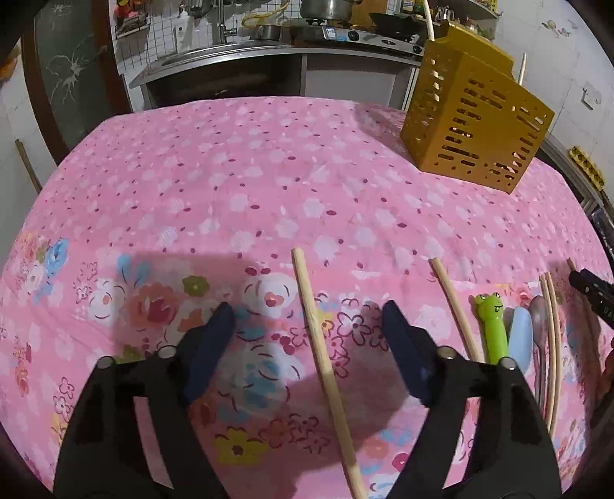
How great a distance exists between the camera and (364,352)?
0.367 feet

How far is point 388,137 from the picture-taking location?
0.243 m

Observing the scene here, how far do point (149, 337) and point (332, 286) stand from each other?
111mm

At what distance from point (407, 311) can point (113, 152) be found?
354 millimetres

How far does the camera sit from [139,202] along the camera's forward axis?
0.527ft

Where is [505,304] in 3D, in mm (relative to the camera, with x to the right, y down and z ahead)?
(150, 45, 128)

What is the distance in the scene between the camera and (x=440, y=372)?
0.063 metres

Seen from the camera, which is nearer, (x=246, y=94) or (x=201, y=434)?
(x=201, y=434)

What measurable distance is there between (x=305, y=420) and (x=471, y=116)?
0.847 feet

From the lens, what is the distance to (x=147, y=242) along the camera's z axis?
0.139m

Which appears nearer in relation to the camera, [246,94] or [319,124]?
[319,124]

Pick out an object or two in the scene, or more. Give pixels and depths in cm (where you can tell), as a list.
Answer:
- blue spoon (520, 337)
- loose chopstick (456, 310): 12.4 cm
- yellow slotted utensil holder (472, 126): 16.1 cm
- green frog-handled utensil (491, 330): 11.0 cm
- wooden chopstick (317, 345): 11.2 cm

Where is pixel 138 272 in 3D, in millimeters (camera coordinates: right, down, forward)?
(-109, 18, 125)

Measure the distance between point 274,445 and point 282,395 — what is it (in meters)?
0.027

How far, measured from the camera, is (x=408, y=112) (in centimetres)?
22.5

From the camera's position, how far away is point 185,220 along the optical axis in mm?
153

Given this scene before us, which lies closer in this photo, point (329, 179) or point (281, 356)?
point (281, 356)

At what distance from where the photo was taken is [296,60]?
69.5 centimetres
